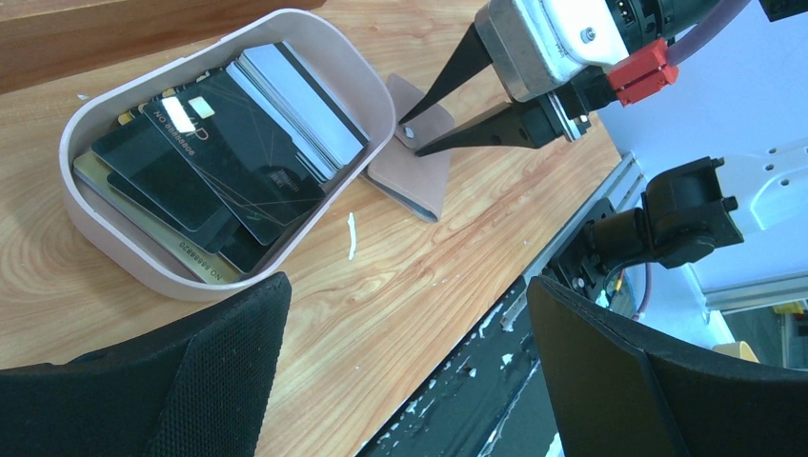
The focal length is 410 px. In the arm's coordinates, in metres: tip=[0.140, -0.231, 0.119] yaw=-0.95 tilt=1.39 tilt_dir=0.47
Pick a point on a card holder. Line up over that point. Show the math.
Card holder: pixel (408, 176)
Going straight down, the gripper lands at: (285, 335)
Offset right in the image ≈ 0.070 m
Offset up in the image ≈ 0.127 m
Image right, in the arm's axes = (cos(yaw), sin(yaw)) = (cos(-0.95), sin(-0.95)) = (0.582, -0.813)
Image up, in the arm's axes = (-sin(yaw), cos(yaw)) = (0.813, 0.582)
Move = offset right × image right + offset up × image up = 0.070 × (0.582, -0.813) + 0.127 × (0.813, 0.582) = (0.144, 0.017) m
New position = tip + move = (0.140, -0.231) + (0.144, 0.017) = (0.284, -0.214) m
Distance to move = √(0.144² + 0.017²) = 0.145 m
Lined up before the move (within 0.02 m)? 0.145 ≥ 0.02, so no
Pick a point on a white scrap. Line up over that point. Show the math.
White scrap: pixel (352, 223)
Going straight down, the gripper lands at: (285, 335)
Offset right in the image ≈ 0.034 m
Offset up in the image ≈ 0.082 m
Image right, in the arm's axes = (cos(yaw), sin(yaw)) = (cos(-0.95), sin(-0.95)) = (0.582, -0.813)
Image up, in the arm's axes = (-sin(yaw), cos(yaw)) = (0.813, 0.582)
Move = offset right × image right + offset up × image up = 0.034 × (0.582, -0.813) + 0.082 × (0.813, 0.582) = (0.086, 0.020) m
New position = tip + move = (0.140, -0.231) + (0.086, 0.020) = (0.226, -0.211) m
Distance to move = √(0.086² + 0.020²) = 0.088 m
Lined up before the move (within 0.02 m)? 0.088 ≥ 0.02, so no
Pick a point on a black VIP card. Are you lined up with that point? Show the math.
Black VIP card: pixel (226, 137)
Going straight down, the gripper lands at: (285, 335)
Offset right in the image ≈ -0.060 m
Offset up in the image ≈ 0.087 m
Image right, in the arm's axes = (cos(yaw), sin(yaw)) = (cos(-0.95), sin(-0.95)) = (0.582, -0.813)
Image up, in the arm's axes = (-sin(yaw), cos(yaw)) = (0.813, 0.582)
Move = offset right × image right + offset up × image up = -0.060 × (0.582, -0.813) + 0.087 × (0.813, 0.582) = (0.036, 0.099) m
New position = tip + move = (0.140, -0.231) + (0.036, 0.099) = (0.176, -0.132) m
Distance to move = √(0.036² + 0.099²) = 0.105 m
Lined up (within 0.02 m)? 0.105 ≥ 0.02, so no
